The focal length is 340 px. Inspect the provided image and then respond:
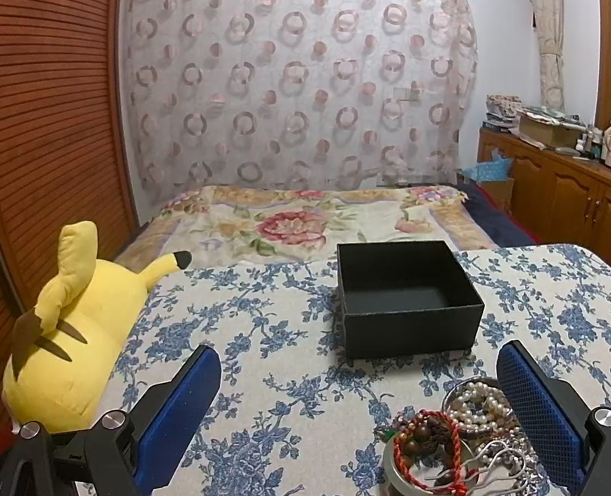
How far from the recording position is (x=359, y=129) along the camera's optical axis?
82.79 inches

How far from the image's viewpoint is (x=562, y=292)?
0.356 m

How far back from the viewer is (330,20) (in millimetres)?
1780

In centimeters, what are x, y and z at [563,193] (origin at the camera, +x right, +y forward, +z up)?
(128.1, 135.8, 28.2)

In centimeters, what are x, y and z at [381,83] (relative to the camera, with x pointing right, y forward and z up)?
(44.9, 196.3, 104.8)

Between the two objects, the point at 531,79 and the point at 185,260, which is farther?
the point at 531,79

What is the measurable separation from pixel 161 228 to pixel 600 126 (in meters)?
2.325

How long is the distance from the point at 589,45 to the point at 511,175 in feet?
3.453

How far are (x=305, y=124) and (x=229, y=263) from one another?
1356 millimetres

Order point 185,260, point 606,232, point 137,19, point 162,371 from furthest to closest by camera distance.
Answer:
point 137,19
point 606,232
point 185,260
point 162,371

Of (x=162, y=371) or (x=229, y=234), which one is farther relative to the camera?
(x=229, y=234)

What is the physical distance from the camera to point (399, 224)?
124.4 centimetres

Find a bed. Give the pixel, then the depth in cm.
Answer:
(304,222), 129.0 cm

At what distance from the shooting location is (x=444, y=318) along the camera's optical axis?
11.00 inches

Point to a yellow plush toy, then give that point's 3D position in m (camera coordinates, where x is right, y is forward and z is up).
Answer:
[75,328], at (-0.412, 0.496, -0.137)

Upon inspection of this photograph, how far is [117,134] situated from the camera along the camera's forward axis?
1129 millimetres

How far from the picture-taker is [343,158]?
2.188 m

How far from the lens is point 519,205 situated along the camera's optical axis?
1747 millimetres

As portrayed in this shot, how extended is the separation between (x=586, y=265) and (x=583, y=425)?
1.670 ft

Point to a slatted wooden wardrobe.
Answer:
[36,94]
